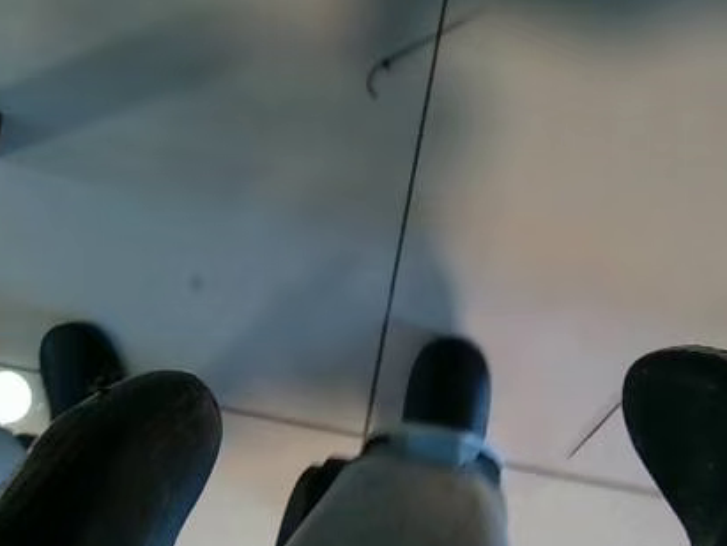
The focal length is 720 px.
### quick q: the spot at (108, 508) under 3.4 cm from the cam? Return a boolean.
false

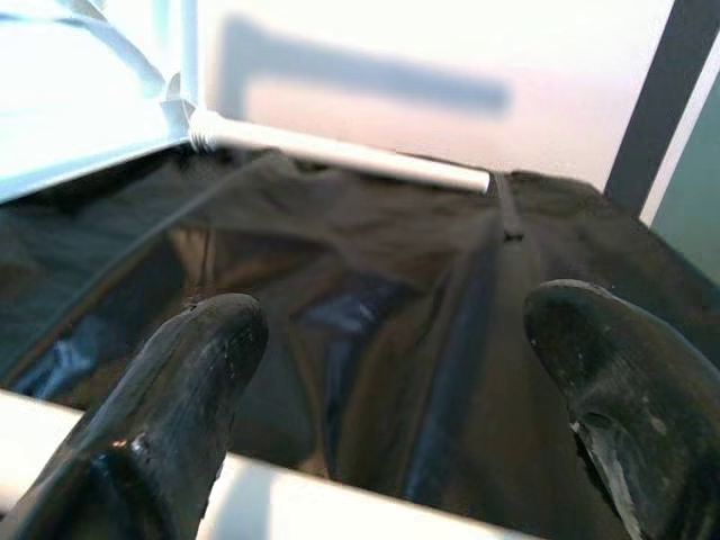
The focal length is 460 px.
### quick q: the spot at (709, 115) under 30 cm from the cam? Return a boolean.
false

